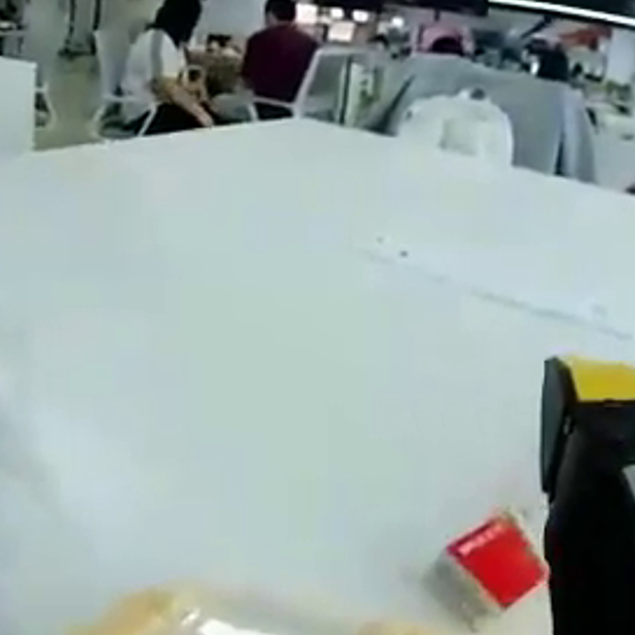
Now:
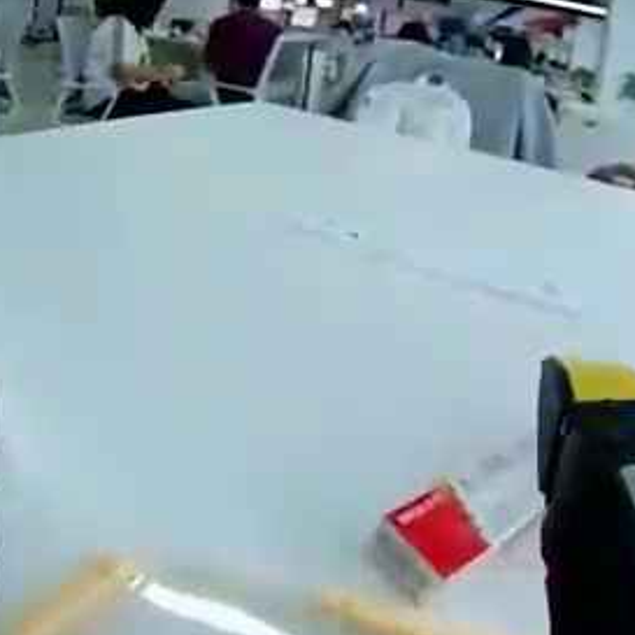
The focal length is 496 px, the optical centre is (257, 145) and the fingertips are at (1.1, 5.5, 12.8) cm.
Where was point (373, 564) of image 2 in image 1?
[431, 593]
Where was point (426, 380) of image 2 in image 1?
[479, 404]
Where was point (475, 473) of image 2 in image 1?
[533, 501]
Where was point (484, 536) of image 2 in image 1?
[542, 563]
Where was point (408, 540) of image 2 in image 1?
[468, 570]
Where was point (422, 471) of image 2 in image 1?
[474, 496]
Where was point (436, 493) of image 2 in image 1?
[496, 523]
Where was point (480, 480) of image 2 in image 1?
[537, 507]
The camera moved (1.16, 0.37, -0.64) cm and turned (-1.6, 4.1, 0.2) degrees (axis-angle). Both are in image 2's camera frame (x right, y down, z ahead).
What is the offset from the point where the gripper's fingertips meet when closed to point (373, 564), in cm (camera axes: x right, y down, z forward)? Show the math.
Match in image 1: (431, 593)
Lens distortion: too large to triangulate
Estimated depth ≈ 14.3 cm
Right of the camera ≈ 4.7 cm
Down from the camera ≈ 17.0 cm
Offset = (right, down, depth) - fingertips = (4.7, 17.0, 14.3) - (1.1, 5.5, 12.8) = (3.6, 11.5, 1.5) cm
Between the fingers? no
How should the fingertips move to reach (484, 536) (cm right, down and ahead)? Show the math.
Match in image 1: (542, 563)
Lens distortion: too large to triangulate
Estimated depth ≈ 13.6 cm
Right of the camera ≈ 9.1 cm
Down from the camera ≈ 15.7 cm
Offset = (right, down, depth) - fingertips = (9.1, 15.7, 13.6) - (1.1, 5.5, 12.8) = (8.0, 10.2, 0.8) cm
Between the fingers? no
